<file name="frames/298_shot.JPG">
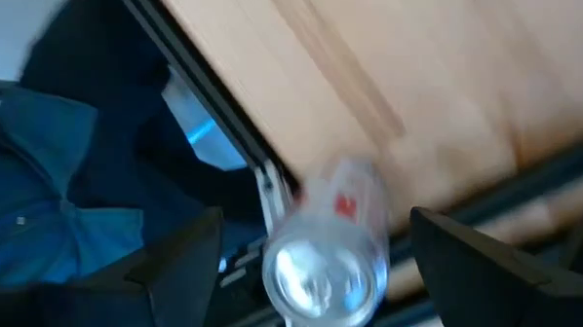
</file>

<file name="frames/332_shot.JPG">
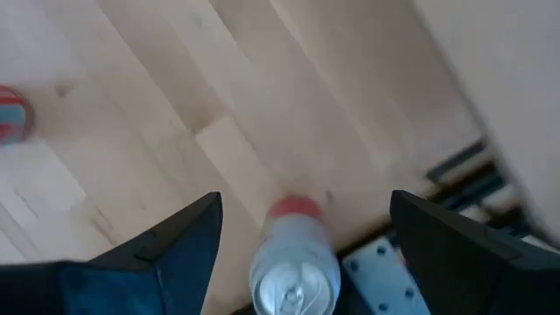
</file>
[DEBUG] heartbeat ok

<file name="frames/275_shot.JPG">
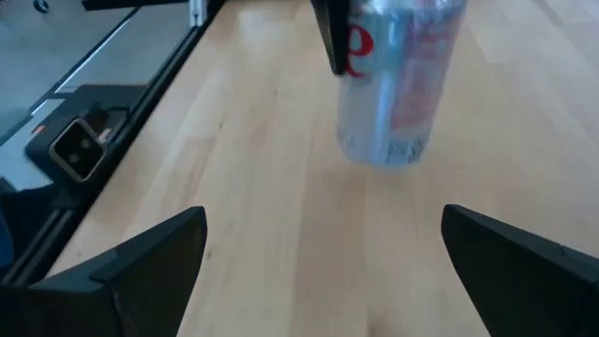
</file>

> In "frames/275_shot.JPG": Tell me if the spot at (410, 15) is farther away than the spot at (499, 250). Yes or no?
yes
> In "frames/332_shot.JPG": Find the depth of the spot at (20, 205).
32 centimeters
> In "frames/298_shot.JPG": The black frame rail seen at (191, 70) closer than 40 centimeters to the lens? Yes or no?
yes
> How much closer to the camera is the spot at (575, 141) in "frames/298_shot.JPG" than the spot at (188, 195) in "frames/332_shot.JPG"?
10 centimeters
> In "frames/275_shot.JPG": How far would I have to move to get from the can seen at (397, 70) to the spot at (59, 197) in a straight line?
30 centimeters
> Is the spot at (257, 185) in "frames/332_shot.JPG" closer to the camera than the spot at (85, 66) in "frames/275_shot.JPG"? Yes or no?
yes
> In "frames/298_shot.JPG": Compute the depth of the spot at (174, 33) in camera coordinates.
27 centimeters
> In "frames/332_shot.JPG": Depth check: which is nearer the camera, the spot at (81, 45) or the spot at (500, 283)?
the spot at (500, 283)
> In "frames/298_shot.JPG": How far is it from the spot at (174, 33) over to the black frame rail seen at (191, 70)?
3 centimeters
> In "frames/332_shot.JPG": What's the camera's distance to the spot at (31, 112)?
30 centimeters
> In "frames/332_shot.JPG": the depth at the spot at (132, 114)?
29 centimeters
